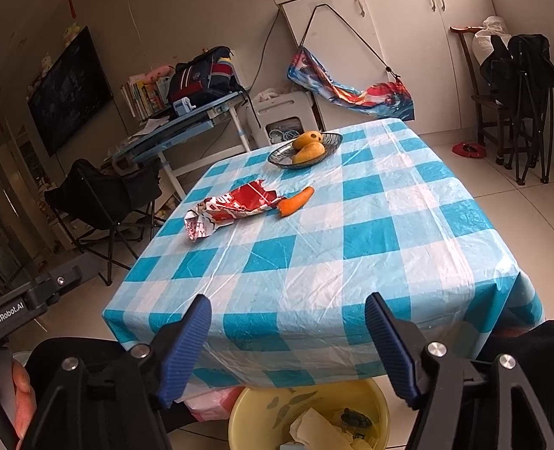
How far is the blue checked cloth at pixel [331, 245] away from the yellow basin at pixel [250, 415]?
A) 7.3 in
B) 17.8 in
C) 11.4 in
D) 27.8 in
C) 11.4 in
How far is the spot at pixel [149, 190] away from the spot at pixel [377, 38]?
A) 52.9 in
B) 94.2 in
A) 52.9 in
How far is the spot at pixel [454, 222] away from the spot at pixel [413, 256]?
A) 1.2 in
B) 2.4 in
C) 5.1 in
B) 2.4 in
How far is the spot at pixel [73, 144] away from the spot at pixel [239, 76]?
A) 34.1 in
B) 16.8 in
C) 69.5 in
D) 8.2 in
C) 69.5 in
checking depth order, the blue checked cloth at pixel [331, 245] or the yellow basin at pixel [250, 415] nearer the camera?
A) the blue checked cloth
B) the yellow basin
A) the blue checked cloth
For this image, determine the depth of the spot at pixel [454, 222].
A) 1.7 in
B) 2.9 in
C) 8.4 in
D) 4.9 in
C) 8.4 in
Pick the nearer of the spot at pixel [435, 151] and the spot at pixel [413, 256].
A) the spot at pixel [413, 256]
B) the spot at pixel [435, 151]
A) the spot at pixel [413, 256]
